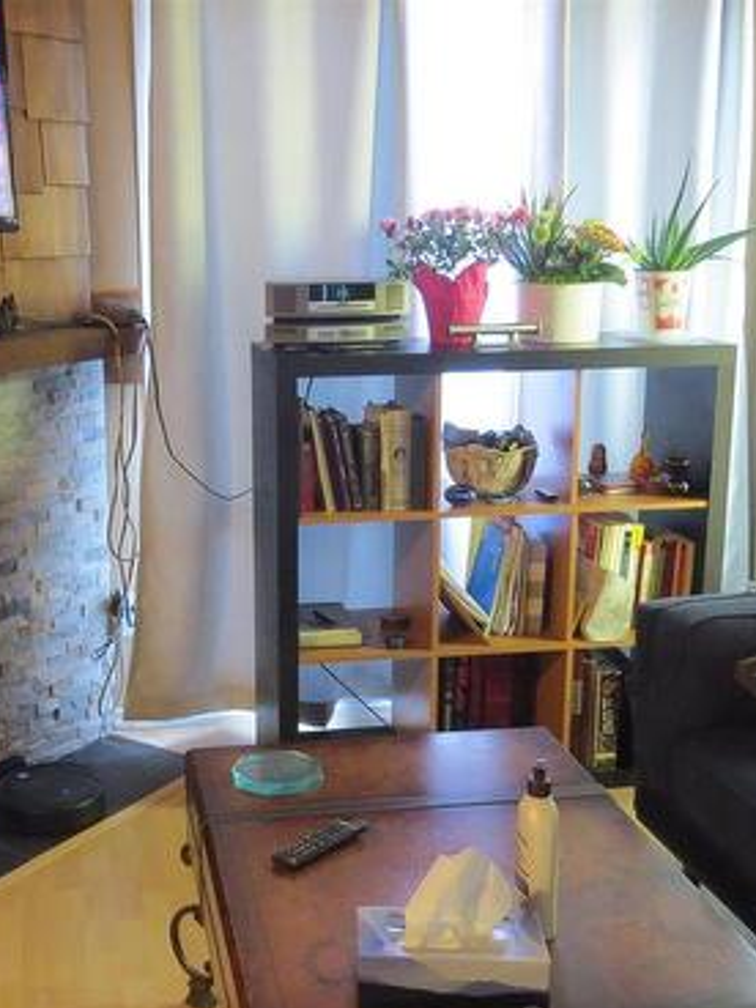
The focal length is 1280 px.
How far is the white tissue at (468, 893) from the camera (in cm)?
149.1
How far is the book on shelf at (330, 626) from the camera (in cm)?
305.9
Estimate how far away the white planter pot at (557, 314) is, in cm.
285.4
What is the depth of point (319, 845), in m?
1.825
